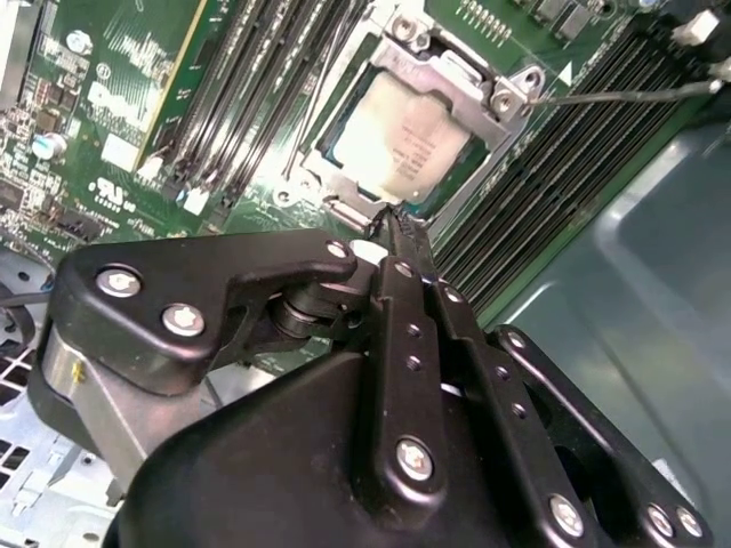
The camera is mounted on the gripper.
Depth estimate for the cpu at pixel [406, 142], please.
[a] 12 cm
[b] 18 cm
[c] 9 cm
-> b
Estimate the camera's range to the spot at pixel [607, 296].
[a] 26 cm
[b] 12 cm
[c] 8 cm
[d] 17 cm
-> d
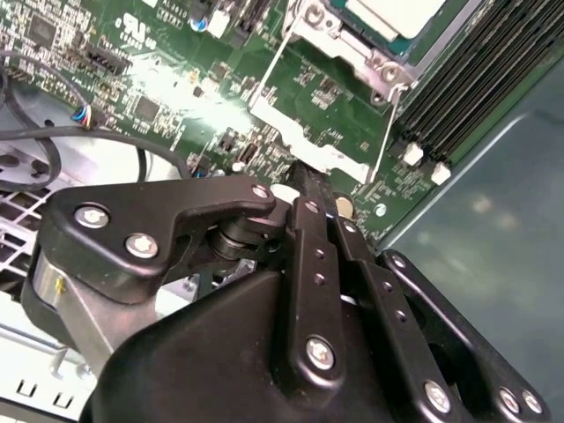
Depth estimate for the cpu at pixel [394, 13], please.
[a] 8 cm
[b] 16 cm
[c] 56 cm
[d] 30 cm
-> b
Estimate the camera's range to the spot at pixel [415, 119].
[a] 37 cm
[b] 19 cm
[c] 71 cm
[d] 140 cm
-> b
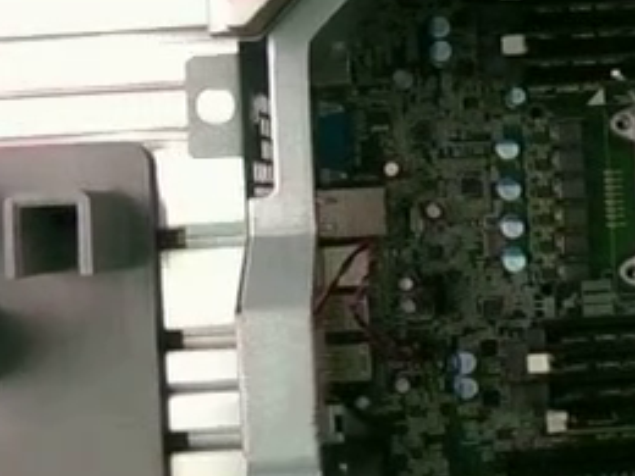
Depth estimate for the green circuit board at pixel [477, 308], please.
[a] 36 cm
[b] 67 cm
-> a
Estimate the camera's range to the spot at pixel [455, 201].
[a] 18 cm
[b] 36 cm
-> b
